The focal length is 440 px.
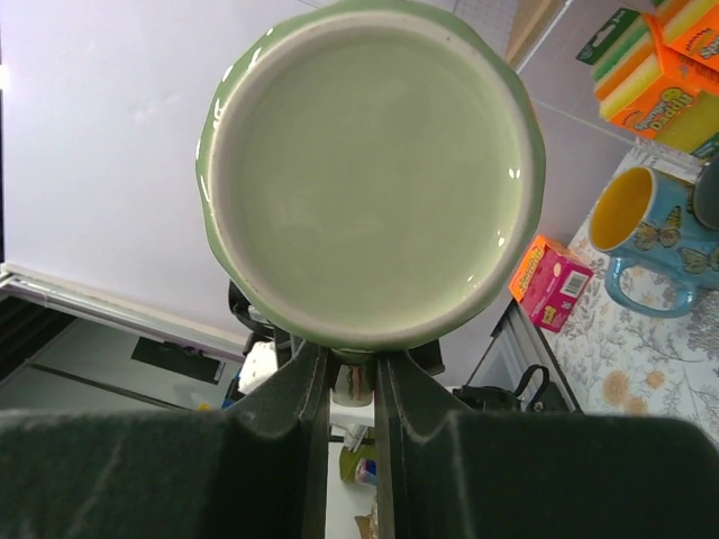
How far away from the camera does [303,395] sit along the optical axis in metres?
0.085

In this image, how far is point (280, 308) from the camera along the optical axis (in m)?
0.101

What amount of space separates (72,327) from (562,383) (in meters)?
3.927

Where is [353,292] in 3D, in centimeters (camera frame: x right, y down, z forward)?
(-0.2, 0.4, 10.2)

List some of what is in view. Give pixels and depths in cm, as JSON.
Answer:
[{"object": "blue mug", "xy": [645, 241], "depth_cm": 38.0}]

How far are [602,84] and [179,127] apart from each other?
1.981ft

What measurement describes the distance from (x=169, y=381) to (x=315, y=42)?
12.030 feet

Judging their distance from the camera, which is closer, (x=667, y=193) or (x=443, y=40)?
(x=443, y=40)

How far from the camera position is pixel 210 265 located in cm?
82.0

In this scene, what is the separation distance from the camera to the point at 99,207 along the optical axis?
784 millimetres

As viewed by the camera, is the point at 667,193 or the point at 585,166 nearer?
the point at 667,193

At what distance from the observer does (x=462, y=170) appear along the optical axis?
0.316 ft

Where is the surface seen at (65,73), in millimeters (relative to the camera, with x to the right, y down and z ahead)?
(-462, -315, 684)

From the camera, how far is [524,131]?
0.095m

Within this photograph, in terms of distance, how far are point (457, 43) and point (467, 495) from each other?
86mm

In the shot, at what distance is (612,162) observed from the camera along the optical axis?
2.195ft

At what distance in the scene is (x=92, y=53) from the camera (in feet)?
2.190

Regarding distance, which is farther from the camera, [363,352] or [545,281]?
[545,281]
